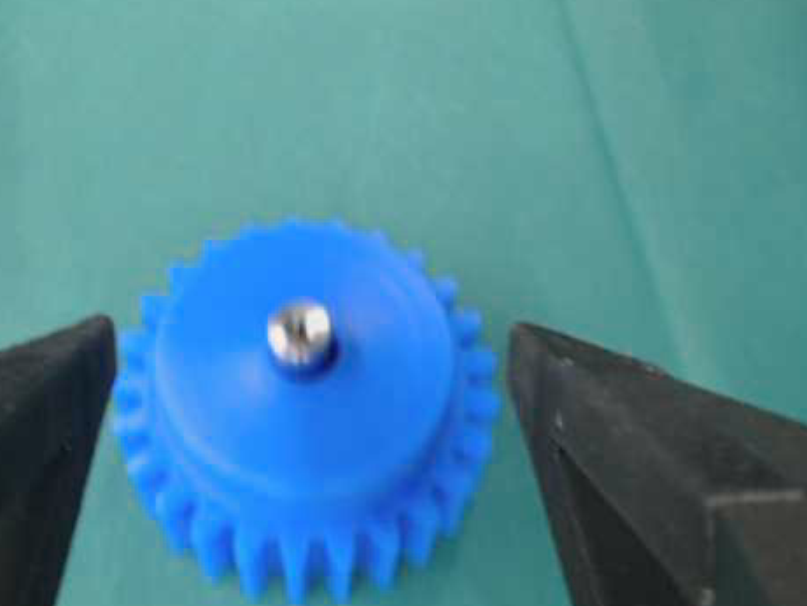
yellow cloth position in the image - no yellow cloth visible
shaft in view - yep
